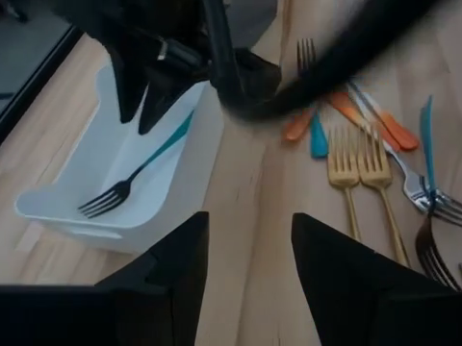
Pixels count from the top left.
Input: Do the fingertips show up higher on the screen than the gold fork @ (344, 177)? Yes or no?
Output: No
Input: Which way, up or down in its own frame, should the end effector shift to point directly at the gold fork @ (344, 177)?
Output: Down
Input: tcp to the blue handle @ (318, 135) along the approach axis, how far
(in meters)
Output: 0.218 meters
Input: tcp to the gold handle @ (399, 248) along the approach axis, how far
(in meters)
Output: 0.111 meters
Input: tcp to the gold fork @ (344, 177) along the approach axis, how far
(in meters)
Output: 0.171 meters
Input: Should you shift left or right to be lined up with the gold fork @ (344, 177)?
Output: Right
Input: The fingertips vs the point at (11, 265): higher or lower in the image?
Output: Higher
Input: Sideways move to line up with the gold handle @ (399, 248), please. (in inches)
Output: 4.9 inches to the right
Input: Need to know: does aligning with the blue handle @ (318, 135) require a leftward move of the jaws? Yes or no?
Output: No
